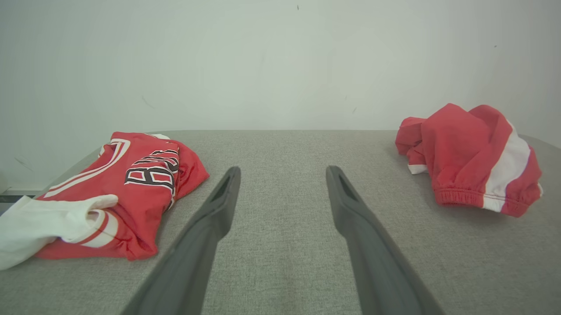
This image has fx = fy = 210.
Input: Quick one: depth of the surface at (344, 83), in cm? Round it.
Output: 60
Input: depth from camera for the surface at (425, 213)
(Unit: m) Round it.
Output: 0.25
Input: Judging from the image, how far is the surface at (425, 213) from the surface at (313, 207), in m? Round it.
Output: 0.13
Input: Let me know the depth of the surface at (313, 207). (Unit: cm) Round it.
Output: 26
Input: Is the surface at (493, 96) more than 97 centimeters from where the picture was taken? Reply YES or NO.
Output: NO
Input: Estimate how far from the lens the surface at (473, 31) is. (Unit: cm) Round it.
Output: 55
